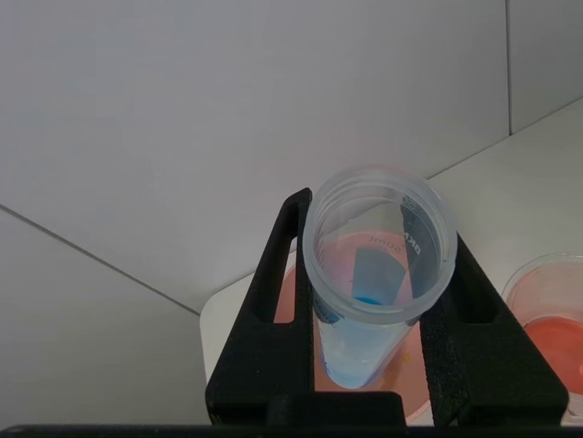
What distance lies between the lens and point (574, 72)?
13.63 inches

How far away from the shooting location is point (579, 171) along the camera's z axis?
1.108 feet

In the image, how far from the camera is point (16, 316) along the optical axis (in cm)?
38.4

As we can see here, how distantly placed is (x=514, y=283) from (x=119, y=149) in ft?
0.912

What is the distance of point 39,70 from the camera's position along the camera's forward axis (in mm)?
238

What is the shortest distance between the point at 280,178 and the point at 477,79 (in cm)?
19.2

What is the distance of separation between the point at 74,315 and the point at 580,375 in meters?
0.447

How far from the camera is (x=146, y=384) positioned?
566 mm

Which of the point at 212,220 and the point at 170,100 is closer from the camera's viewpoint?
the point at 170,100

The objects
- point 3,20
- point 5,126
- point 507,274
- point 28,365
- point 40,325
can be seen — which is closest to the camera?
point 3,20

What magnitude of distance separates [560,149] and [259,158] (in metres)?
0.289

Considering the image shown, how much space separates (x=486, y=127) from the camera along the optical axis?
0.371m

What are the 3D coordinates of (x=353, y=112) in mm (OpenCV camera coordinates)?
(52, -87, 317)

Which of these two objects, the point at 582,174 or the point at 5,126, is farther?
the point at 582,174

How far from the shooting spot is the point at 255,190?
1.157ft

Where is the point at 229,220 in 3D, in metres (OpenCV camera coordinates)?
(-0.057, 0.001, 0.372)

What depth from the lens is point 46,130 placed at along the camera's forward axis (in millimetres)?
264
